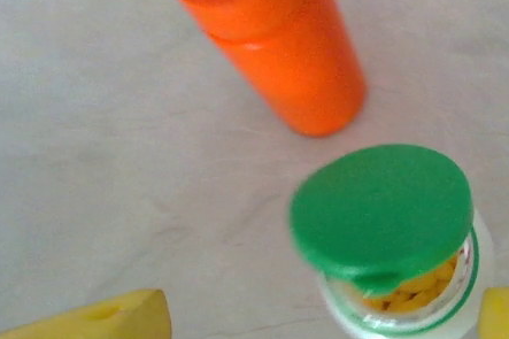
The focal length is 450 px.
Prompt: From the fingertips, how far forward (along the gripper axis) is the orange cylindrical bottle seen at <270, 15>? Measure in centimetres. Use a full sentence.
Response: Counting only the direction the gripper points, the orange cylindrical bottle seen at <270, 15> is ahead of the jaw tips by 8.5 centimetres.

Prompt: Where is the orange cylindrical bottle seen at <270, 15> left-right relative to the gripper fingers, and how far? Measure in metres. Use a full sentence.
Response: Measured left/right from the fingertips, the orange cylindrical bottle seen at <270, 15> sits 0.019 metres left.

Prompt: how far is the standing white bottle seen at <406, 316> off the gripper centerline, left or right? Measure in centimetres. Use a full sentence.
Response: I need to move sideways to line up with the standing white bottle seen at <406, 316>, and the move is 1.7 centimetres right.

